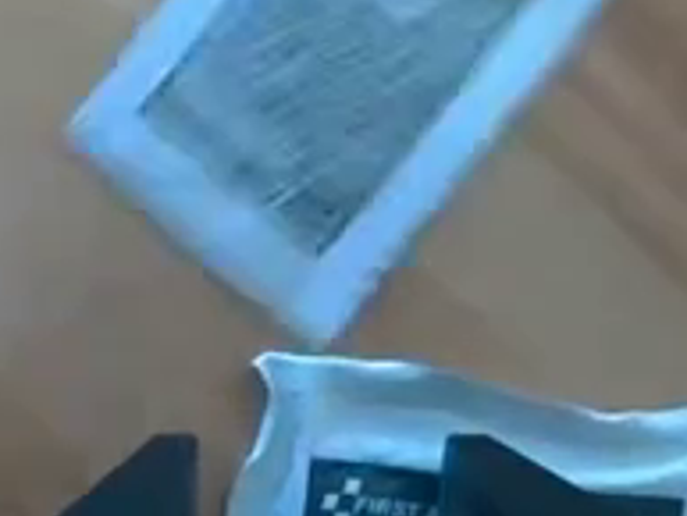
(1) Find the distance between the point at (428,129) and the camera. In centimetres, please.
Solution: About 12.9 cm
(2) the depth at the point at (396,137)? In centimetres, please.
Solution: About 12.8 cm
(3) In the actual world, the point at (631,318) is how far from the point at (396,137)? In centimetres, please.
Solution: About 3.3 cm
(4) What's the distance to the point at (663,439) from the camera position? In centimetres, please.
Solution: About 13.2 cm
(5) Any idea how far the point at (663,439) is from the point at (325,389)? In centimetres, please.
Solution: About 3.8 cm
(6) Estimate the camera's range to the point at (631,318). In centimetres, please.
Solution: About 13.3 cm
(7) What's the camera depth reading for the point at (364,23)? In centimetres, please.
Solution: About 12.8 cm
